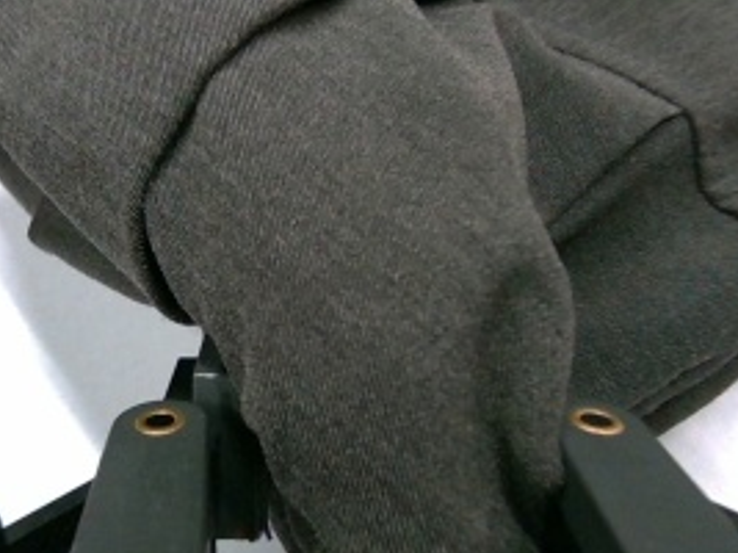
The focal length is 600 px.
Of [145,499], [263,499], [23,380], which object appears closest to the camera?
[145,499]

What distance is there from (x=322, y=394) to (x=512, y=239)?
0.089 feet

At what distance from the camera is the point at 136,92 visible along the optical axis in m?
0.069

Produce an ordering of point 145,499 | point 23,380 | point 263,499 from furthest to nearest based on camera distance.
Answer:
point 23,380 > point 263,499 > point 145,499

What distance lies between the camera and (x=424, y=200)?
69 millimetres

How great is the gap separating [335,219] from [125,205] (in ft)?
0.084

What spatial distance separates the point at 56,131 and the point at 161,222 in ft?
0.059

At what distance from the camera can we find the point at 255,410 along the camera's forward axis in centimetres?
6.8

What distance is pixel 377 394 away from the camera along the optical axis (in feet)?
0.219

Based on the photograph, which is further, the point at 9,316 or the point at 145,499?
the point at 9,316

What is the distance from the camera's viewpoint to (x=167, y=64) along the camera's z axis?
0.226 ft

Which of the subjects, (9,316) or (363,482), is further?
(9,316)

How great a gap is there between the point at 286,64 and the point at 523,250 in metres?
0.035

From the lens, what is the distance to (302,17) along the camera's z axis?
0.236ft

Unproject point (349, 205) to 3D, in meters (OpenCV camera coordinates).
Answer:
(-0.002, -0.008, 0.069)

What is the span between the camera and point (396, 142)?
70mm

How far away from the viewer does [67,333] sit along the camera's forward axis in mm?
152

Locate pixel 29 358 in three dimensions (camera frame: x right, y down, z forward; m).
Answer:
(-0.091, 0.022, 0.149)

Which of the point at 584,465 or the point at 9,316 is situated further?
the point at 9,316

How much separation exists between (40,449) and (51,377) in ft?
0.061

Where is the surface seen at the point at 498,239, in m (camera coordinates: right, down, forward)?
(0.014, -0.004, 0.068)

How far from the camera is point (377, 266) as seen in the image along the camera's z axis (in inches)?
2.66
